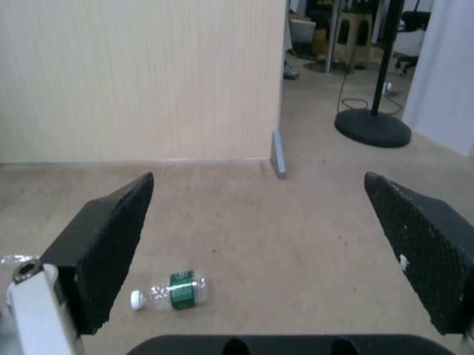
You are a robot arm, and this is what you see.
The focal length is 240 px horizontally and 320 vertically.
- Give the depth of the green label relative to the camera. Round it.
- ~54cm.
- Planning a pinch grasp on the green label: how wide is it? Round it.
- ~5cm.
